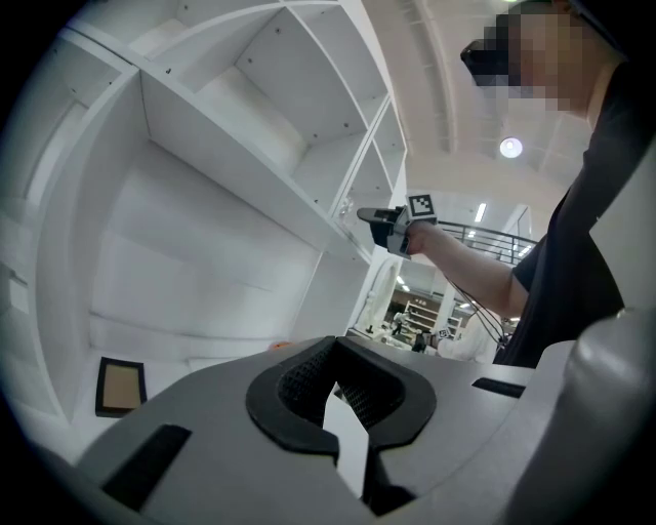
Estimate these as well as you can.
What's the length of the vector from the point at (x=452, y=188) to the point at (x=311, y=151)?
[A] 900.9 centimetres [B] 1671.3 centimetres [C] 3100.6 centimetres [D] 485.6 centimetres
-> [D]
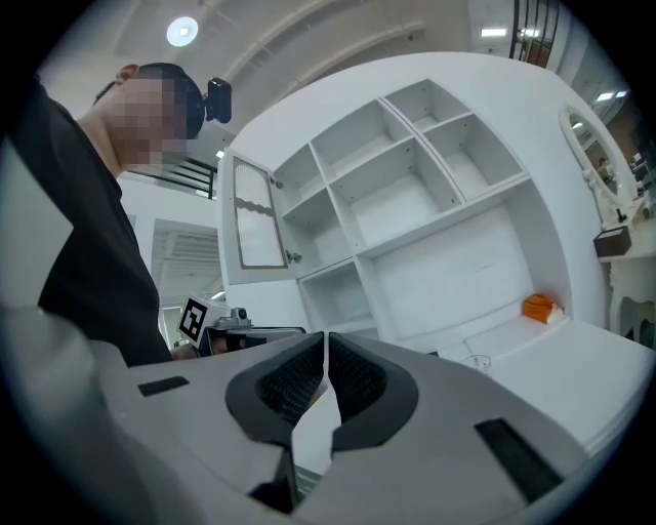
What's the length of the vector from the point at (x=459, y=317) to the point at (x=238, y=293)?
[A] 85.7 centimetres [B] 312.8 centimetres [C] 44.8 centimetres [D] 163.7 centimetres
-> [D]
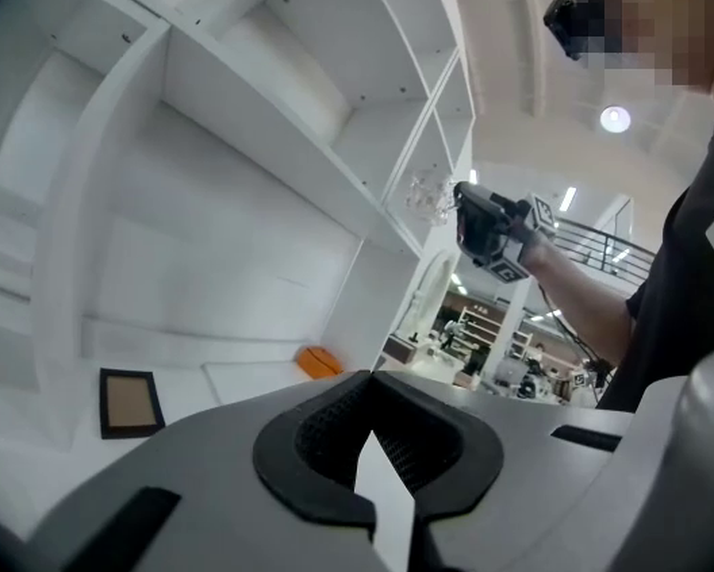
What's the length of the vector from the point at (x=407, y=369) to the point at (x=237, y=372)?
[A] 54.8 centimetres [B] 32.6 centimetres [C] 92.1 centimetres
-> [C]
